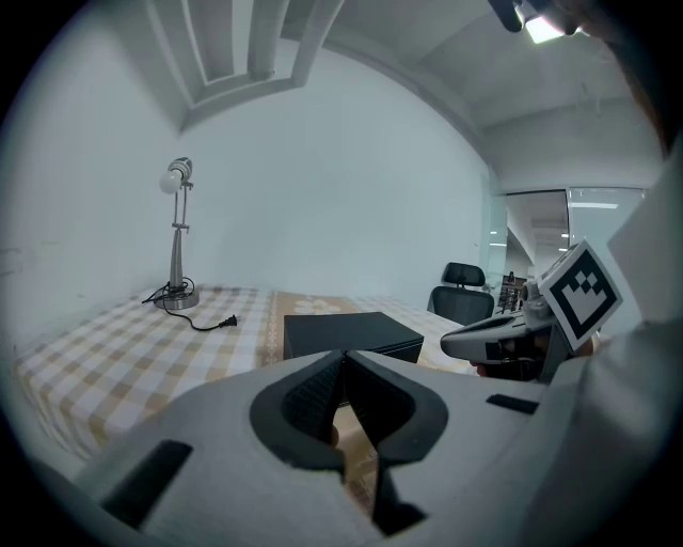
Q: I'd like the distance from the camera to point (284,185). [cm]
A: 63.9 centimetres.
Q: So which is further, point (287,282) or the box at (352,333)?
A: Point (287,282).
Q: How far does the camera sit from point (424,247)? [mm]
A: 1021 millimetres.
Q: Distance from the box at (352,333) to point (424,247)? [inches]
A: 39.3 inches.
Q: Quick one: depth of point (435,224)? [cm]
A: 104.9 centimetres.
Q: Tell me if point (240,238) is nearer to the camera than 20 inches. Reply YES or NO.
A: NO.
